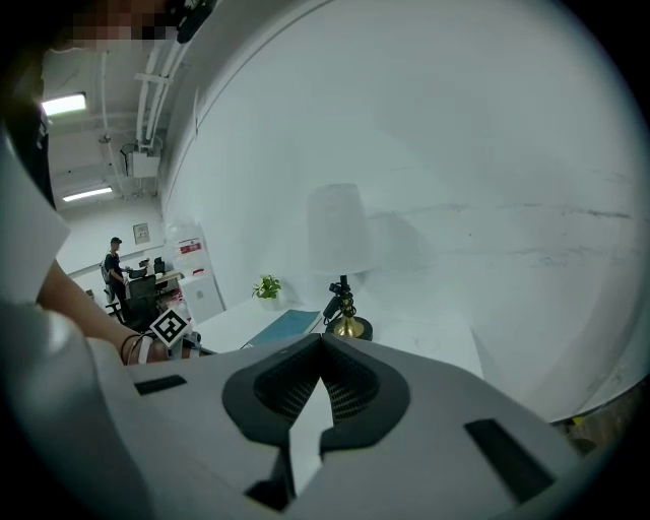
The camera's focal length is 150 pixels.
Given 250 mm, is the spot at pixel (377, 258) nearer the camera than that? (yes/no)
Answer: no
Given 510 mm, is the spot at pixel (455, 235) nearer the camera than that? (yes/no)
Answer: yes
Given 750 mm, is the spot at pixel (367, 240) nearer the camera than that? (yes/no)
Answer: yes
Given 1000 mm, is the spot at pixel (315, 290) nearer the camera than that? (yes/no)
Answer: yes
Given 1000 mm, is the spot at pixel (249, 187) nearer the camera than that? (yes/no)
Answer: yes
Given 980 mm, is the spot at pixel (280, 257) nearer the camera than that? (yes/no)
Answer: yes
